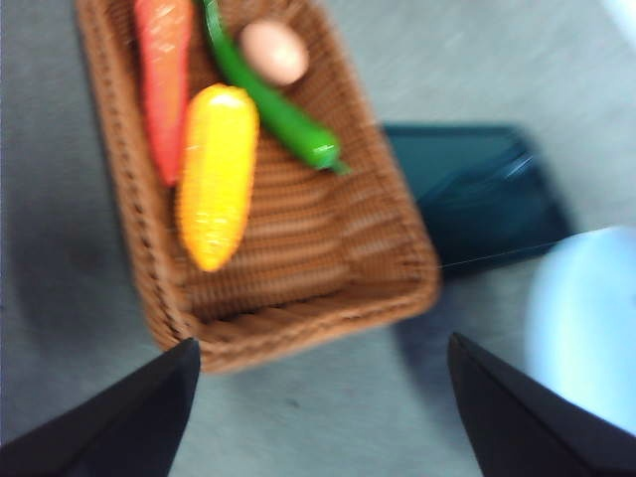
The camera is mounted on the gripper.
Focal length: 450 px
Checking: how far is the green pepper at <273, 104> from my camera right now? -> About 0.364 metres from the camera.
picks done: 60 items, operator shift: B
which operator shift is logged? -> Shift B
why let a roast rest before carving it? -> Resting lets the juices settle back into the meat so fewer run out when you cut it.
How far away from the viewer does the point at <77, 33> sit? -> It's 0.359 metres away.
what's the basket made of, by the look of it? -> It looks like woven wicker or a wicker-style weave.
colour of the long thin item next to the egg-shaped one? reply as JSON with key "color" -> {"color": "green"}
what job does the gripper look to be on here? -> It looks like it's picking or placing toy food items at a basket.
